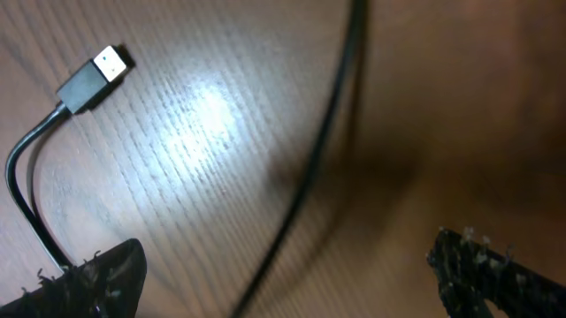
Prompt: the table at pixel column 212, row 115 vs point column 530, row 84, which is further away
Response: The table at pixel column 212, row 115.

Prompt: point column 145, row 102 vs point column 19, row 112, which is further away
Response: Point column 19, row 112.

Prompt: point column 53, row 286 vs point column 161, row 112, which is further away
Response: Point column 161, row 112.

Prompt: point column 483, row 161 vs the USB plug at pixel column 93, row 75, which is further away
Response: The USB plug at pixel column 93, row 75.

Prompt: What's the range from the camera to point column 495, row 251? Use centimetres.
Response: 12.1 cm.

Prompt: What is the distance between point column 483, row 161 and the table at pixel column 212, row 115, measured point to point? Use centimetres.
Response: 11.5 cm.

